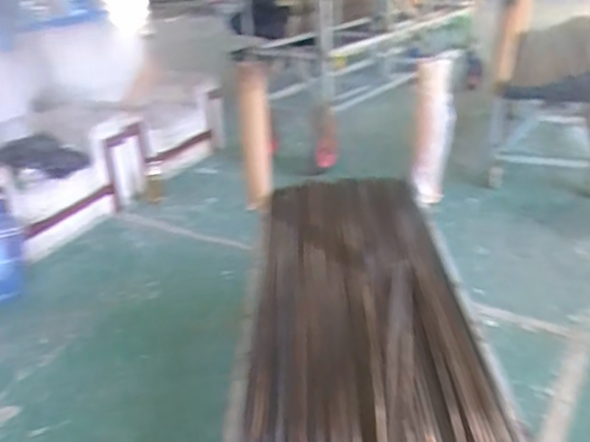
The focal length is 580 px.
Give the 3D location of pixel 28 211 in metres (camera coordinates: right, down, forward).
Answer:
(-1.185, -0.042, 2.602)

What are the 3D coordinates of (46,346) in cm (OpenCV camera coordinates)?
(-90.5, 45.8, 213.0)

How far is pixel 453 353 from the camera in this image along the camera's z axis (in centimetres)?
121.9

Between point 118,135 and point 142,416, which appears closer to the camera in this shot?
point 142,416

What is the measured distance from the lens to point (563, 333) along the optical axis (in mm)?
2086

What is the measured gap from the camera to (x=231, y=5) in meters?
2.350

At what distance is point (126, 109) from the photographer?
96.31 inches

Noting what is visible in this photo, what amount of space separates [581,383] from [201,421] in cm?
125.0

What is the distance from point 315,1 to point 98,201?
1.356m

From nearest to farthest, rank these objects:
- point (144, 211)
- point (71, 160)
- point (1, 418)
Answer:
point (1, 418) → point (71, 160) → point (144, 211)

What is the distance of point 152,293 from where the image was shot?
230.5 centimetres

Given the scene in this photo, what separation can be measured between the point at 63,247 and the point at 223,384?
1.093 metres

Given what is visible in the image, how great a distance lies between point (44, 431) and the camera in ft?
5.886

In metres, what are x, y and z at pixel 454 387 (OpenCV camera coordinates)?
(0.312, 0.327, 1.140)

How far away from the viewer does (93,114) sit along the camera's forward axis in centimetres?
242.0

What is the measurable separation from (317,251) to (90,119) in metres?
1.208

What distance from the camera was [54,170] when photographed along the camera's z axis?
2.525 m

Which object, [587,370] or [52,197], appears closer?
[587,370]

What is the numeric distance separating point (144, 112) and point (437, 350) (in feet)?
5.698

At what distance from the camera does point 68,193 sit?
101.32 inches

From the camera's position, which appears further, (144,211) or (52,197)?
(144,211)

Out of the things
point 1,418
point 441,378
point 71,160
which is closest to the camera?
point 441,378

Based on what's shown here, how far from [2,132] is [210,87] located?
0.874 meters
